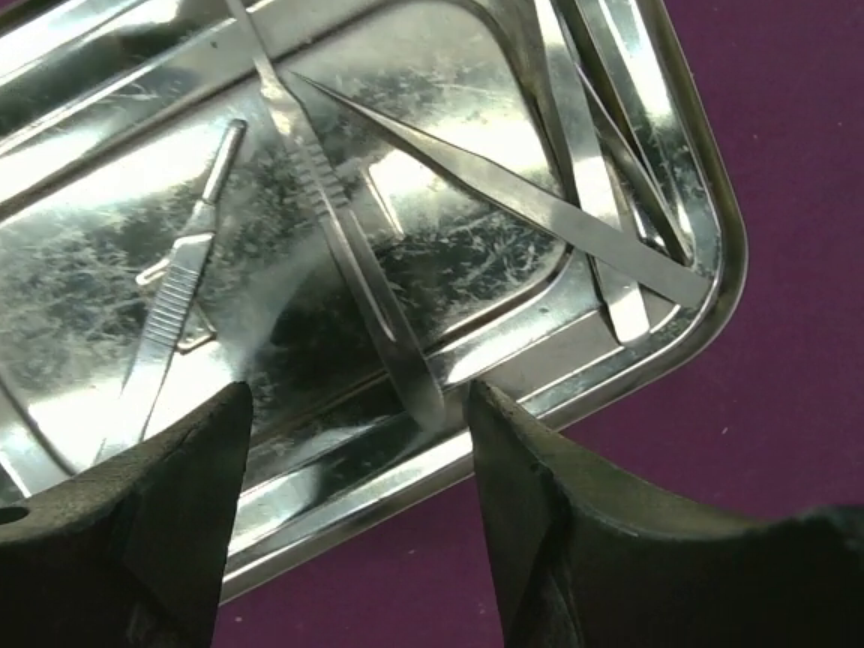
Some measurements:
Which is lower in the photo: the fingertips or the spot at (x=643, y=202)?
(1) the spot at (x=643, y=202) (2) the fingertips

(2) the fingertips

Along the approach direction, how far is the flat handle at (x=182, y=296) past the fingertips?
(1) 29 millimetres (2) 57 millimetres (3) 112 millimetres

(1) 29 millimetres

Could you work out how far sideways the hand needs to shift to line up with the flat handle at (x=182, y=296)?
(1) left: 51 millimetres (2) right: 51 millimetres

(1) left: 51 millimetres

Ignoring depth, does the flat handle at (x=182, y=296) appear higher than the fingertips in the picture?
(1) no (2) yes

(2) yes

